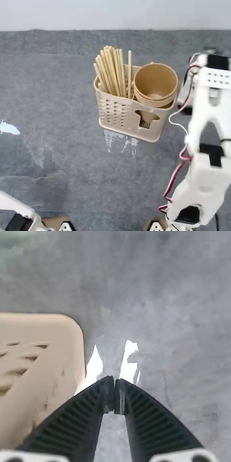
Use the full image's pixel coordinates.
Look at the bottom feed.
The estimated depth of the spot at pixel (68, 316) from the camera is 7.5 inches.
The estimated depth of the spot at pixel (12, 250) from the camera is 6.9 inches.
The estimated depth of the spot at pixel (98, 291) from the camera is 7.1 inches.
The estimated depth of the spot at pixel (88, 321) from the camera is 7.5 inches.
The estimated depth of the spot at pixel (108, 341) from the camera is 7.7 inches.
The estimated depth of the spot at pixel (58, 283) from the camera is 7.1 inches.
